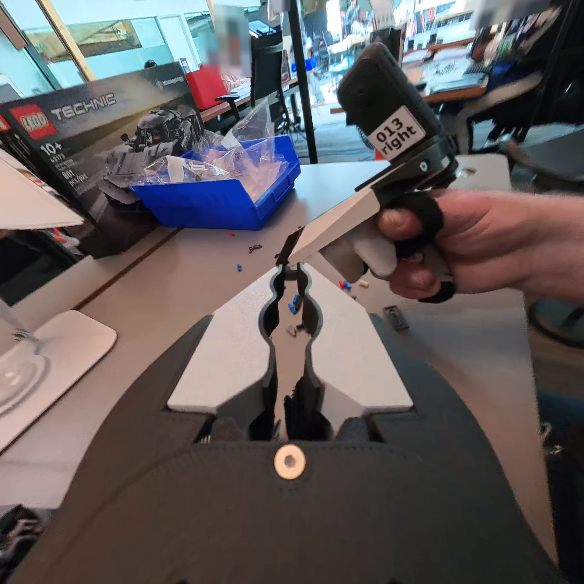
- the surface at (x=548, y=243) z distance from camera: 16.7 cm
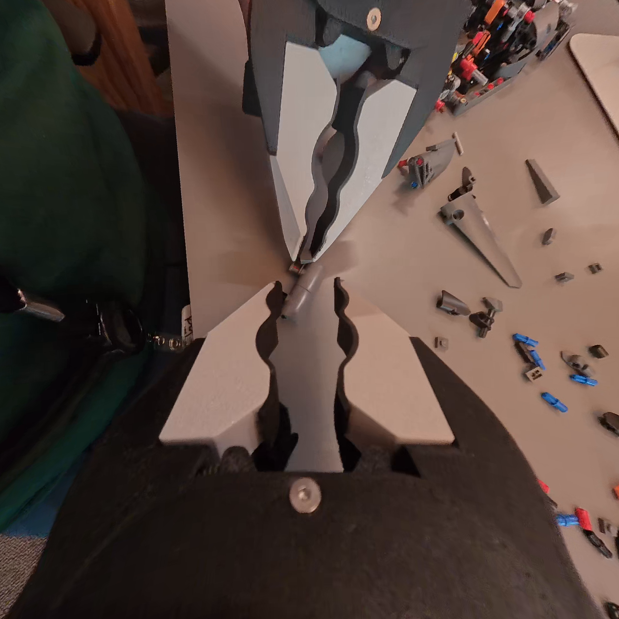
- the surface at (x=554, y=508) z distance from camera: 17.0 cm
